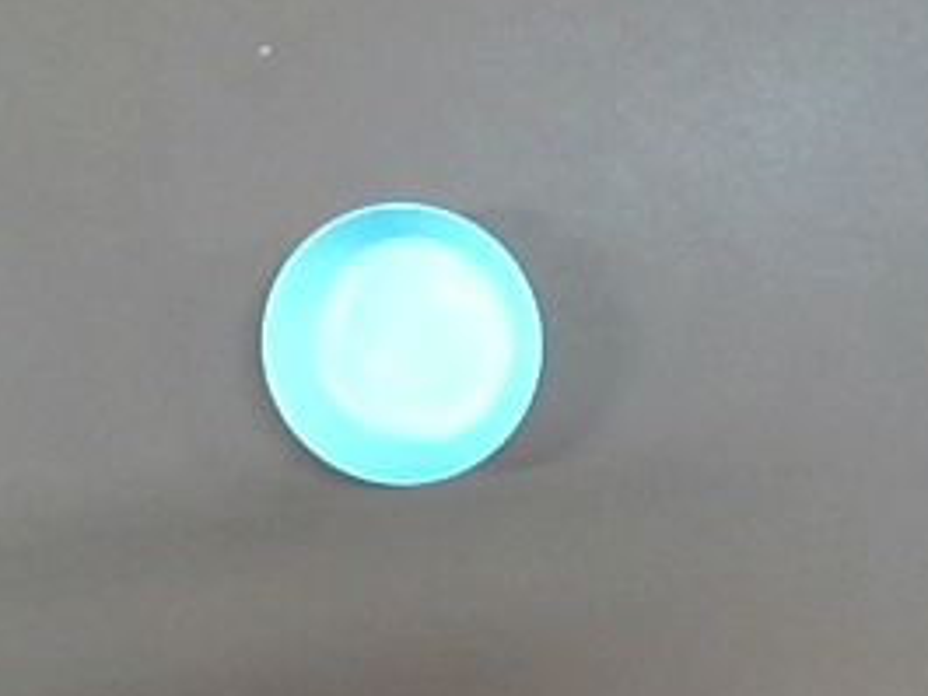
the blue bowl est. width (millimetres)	119
